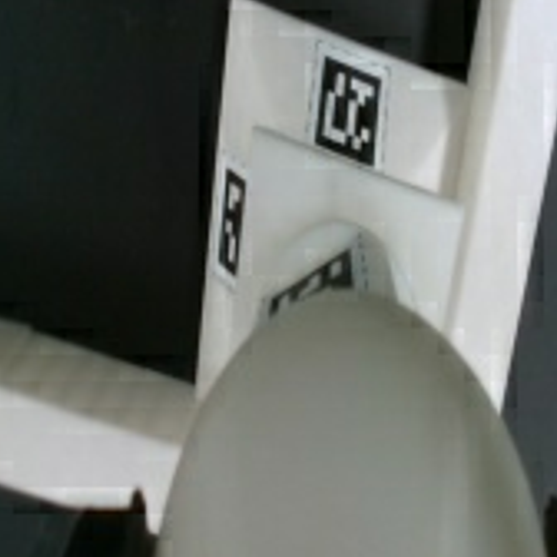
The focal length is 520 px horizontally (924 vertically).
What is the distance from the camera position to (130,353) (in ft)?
0.697

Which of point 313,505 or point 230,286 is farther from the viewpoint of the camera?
point 230,286

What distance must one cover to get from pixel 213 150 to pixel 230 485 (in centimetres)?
13.5

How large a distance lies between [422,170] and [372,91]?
0.023 meters

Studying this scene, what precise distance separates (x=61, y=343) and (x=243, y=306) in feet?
0.336

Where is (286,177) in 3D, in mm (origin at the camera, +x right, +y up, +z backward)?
(2, 15, -136)

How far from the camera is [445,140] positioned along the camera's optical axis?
7.11 inches

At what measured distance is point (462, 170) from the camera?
0.183 meters

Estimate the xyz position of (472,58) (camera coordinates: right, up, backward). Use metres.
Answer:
(0.071, 0.045, -0.187)

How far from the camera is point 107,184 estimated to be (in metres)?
0.202

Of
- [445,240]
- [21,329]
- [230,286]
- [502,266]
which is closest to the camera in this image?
[445,240]

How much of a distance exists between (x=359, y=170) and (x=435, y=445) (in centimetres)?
7.1

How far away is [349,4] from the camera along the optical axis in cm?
18.7

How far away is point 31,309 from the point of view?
0.212m

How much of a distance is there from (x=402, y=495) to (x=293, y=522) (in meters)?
0.015

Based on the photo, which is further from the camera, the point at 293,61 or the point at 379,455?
the point at 293,61

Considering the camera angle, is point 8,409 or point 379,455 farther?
point 8,409

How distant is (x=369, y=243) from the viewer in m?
0.133

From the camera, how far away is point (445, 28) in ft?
0.613

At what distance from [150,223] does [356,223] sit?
9.7 centimetres

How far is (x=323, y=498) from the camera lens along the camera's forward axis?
69 millimetres

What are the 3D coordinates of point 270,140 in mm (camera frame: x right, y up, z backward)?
(-2, 20, -135)

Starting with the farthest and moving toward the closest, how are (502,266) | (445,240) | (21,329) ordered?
(21,329) > (502,266) > (445,240)
